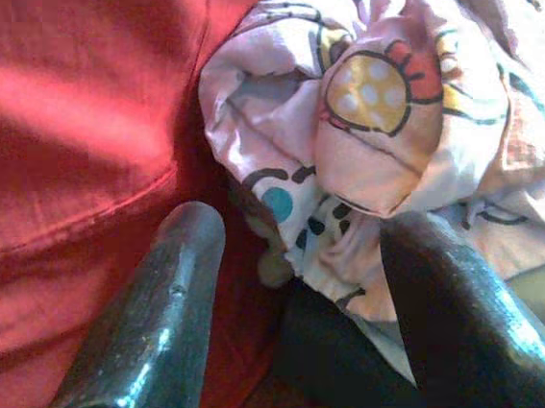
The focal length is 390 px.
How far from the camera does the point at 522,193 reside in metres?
0.26

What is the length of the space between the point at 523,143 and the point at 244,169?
185 mm

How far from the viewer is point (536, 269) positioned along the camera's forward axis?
0.28 metres

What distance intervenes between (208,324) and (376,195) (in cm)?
18.6

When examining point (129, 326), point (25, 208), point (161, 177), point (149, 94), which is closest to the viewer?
point (129, 326)

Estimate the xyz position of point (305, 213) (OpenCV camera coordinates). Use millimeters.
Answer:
(24, 7, 285)

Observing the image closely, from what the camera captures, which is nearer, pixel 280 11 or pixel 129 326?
pixel 129 326

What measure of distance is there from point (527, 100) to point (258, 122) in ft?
0.61

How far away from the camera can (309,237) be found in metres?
0.32

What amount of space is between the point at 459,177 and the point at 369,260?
8.8 cm

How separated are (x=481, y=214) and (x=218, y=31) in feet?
0.77

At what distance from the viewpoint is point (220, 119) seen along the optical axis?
296 millimetres

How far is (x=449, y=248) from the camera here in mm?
75

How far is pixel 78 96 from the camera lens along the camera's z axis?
18.0 cm

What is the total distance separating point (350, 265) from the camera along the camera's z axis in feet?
0.98

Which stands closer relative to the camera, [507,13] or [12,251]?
[12,251]

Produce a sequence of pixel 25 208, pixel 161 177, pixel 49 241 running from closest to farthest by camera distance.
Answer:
pixel 25 208, pixel 49 241, pixel 161 177

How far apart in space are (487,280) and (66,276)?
0.822 ft

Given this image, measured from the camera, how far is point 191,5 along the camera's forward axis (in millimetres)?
222

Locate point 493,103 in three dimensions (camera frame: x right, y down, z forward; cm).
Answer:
(13.5, -6.2, 23.4)

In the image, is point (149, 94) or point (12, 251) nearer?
point (12, 251)

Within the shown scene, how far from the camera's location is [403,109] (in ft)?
0.84

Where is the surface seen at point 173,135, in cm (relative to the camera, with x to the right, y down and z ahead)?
(-7.3, -5.0, 28.1)
